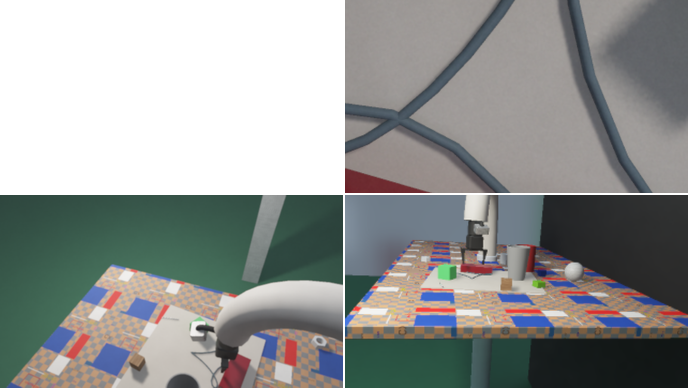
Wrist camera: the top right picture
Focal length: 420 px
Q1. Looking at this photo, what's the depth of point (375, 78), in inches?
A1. About 5.6 inches.

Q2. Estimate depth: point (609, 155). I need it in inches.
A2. About 6.2 inches.

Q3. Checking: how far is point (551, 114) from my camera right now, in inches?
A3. About 5.9 inches.

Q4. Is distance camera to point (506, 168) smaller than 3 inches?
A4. No.

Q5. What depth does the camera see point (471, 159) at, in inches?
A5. About 5.9 inches.

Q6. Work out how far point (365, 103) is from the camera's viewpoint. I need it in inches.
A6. About 5.6 inches.

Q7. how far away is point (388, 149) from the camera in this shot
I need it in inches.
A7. About 5.8 inches.

